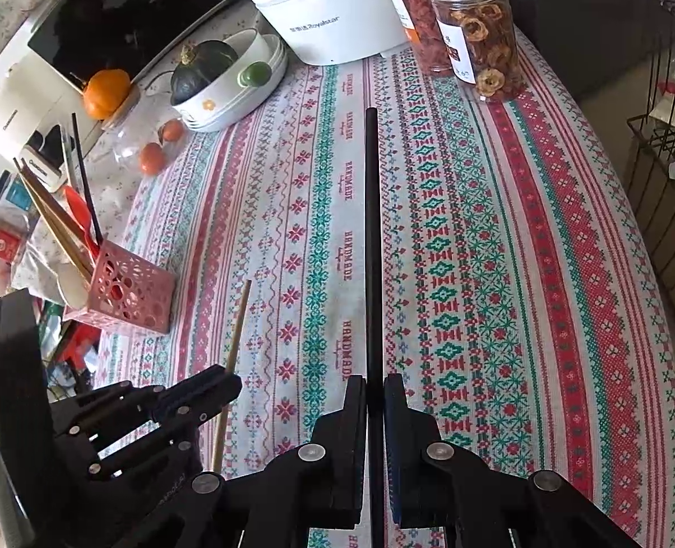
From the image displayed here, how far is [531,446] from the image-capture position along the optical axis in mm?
145

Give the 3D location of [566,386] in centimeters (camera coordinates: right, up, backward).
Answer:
(12.1, -5.9, -14.7)

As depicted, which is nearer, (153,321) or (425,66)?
(425,66)

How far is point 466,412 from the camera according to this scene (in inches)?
6.76

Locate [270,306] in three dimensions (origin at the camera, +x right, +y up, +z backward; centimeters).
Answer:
(-5.3, -2.5, -26.9)

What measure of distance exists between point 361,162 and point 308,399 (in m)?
0.194

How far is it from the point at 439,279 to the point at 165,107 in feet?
1.573

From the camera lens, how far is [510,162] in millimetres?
220

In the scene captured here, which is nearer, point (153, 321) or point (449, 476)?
point (449, 476)

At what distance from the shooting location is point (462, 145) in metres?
0.246

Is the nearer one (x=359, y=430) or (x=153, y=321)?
(x=359, y=430)

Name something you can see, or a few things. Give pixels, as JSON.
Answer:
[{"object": "black chopstick", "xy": [373, 238]}]

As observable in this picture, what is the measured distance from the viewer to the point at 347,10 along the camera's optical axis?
0.275 metres

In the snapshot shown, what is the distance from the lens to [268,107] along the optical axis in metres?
0.400

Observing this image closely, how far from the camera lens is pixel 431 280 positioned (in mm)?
215

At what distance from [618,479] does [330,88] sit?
429mm

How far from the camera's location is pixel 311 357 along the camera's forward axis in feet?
0.765

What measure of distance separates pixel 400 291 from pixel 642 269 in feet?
0.530
